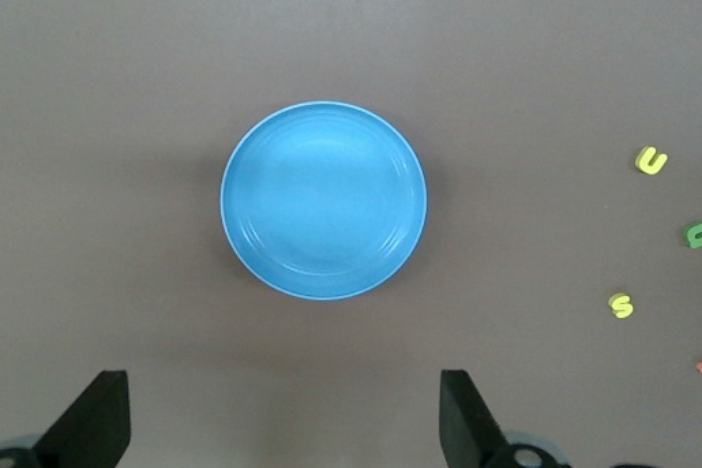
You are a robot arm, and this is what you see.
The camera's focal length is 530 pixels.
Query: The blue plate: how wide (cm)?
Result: About 20 centimetres
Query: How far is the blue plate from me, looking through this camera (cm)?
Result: About 52 centimetres
